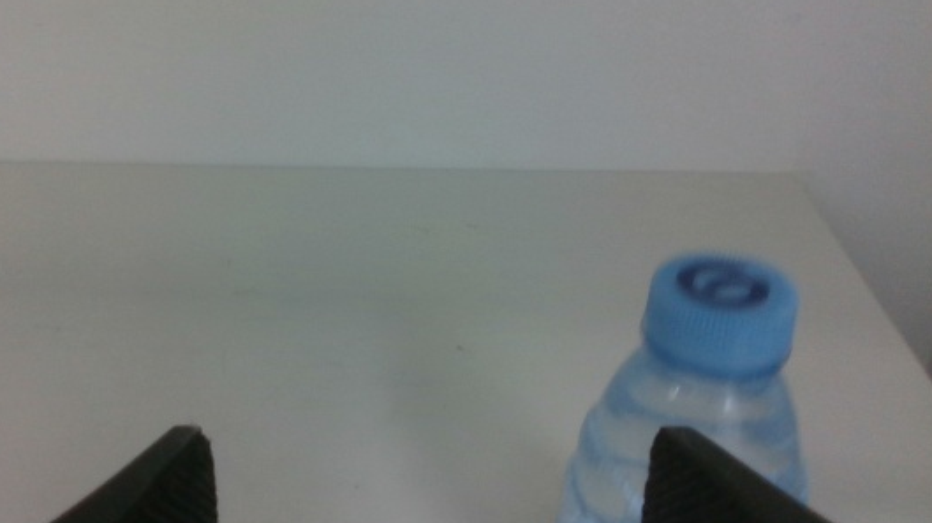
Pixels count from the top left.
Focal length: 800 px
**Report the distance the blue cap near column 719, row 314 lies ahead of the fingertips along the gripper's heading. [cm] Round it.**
5 cm ahead.

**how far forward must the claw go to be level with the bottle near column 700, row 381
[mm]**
That'd be 51 mm.

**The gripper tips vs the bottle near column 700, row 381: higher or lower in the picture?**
The gripper tips are lower in the picture.

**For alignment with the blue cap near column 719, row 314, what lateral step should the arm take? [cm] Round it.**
It comes to 6 cm right.

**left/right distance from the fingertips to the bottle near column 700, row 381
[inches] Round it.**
I'd say 2 in right.

